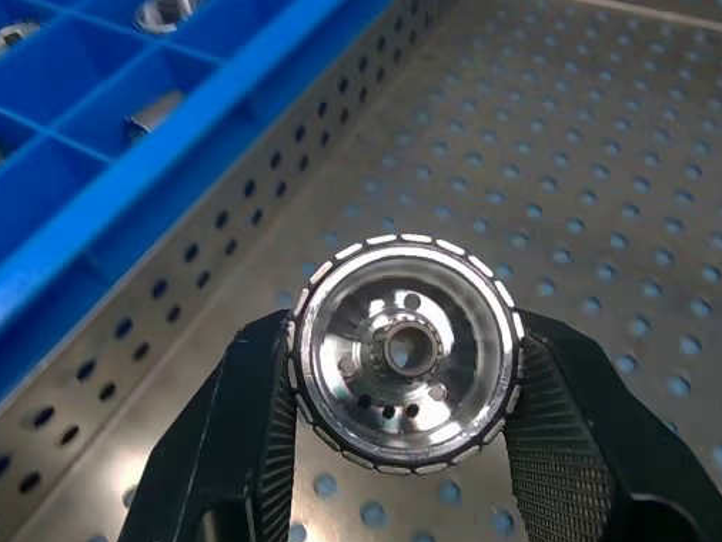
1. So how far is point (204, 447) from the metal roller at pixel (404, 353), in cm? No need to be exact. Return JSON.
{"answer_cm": 3}
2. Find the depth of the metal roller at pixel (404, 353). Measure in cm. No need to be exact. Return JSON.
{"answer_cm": 9}
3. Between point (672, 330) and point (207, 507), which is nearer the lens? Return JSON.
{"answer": "point (207, 507)"}
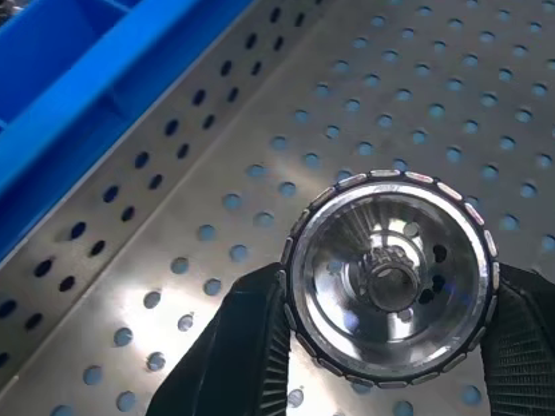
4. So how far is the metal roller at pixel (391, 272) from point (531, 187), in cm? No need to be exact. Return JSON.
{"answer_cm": 14}
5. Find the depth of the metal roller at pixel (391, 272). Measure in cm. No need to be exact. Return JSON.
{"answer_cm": 9}
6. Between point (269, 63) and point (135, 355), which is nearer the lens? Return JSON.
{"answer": "point (135, 355)"}
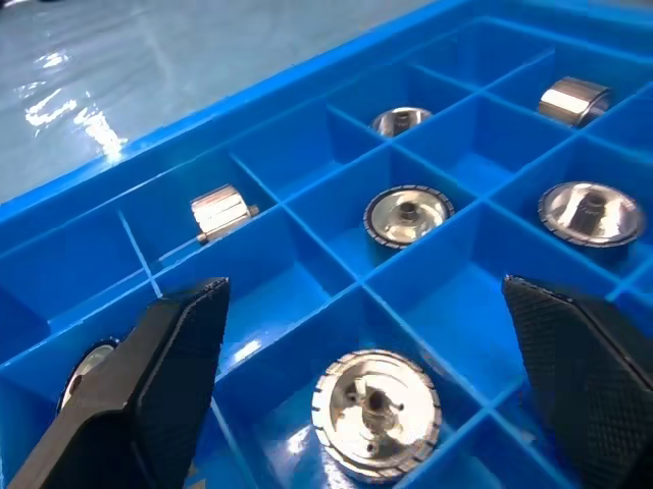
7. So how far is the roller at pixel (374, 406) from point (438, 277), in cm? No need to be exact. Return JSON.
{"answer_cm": 6}
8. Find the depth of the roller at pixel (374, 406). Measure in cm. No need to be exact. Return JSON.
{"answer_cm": 12}
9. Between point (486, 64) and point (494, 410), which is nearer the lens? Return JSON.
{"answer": "point (494, 410)"}
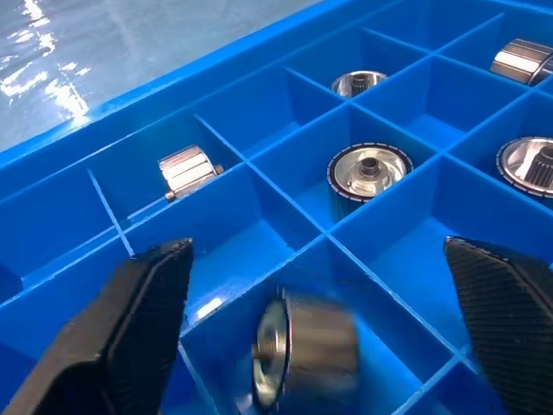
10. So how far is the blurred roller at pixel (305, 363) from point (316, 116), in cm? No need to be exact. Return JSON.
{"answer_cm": 13}
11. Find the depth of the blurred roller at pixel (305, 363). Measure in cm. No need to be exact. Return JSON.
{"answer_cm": 10}
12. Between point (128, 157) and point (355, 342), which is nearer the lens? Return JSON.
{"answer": "point (355, 342)"}
